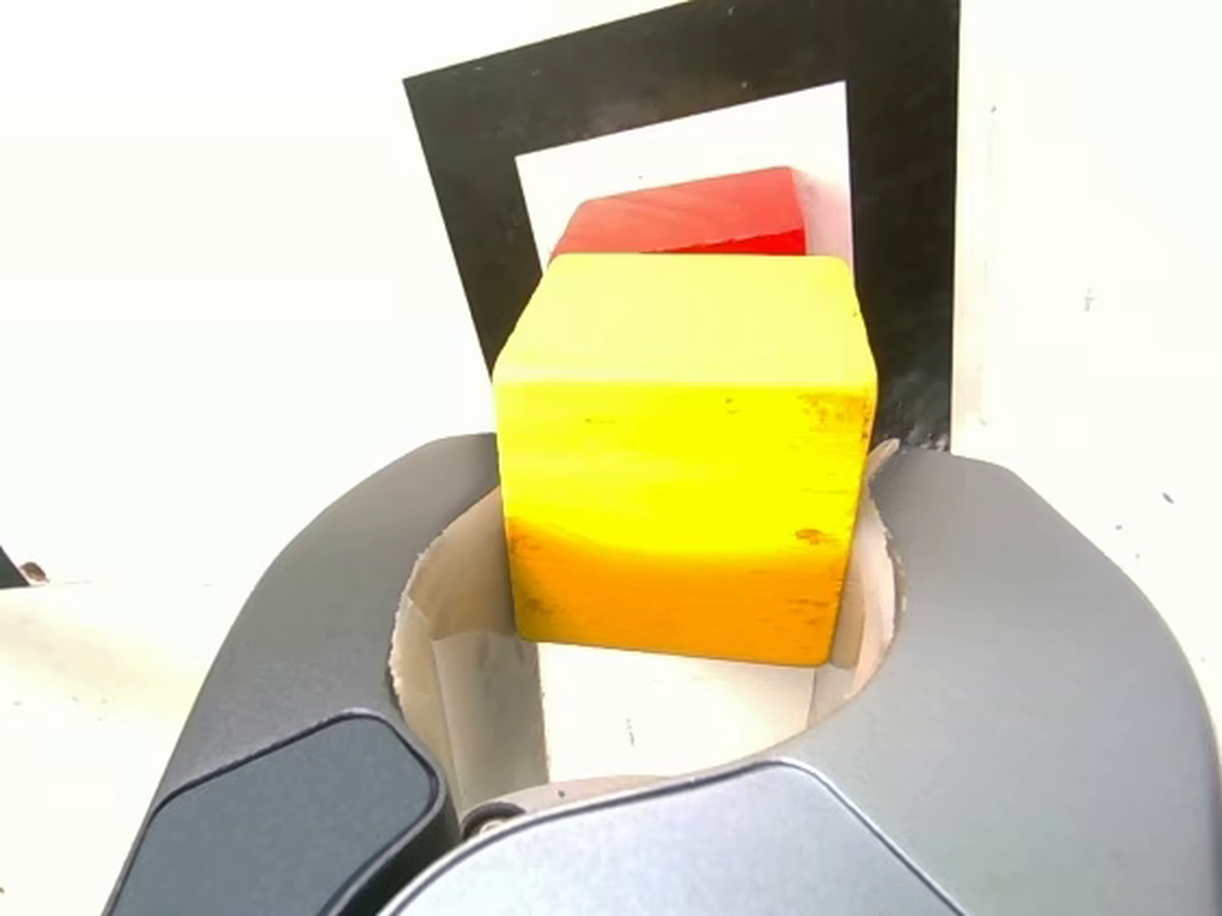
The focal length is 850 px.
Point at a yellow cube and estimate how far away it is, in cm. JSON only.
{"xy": [684, 396], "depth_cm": 8.8}
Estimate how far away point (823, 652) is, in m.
0.10
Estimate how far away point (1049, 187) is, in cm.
15.2
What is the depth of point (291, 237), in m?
0.18
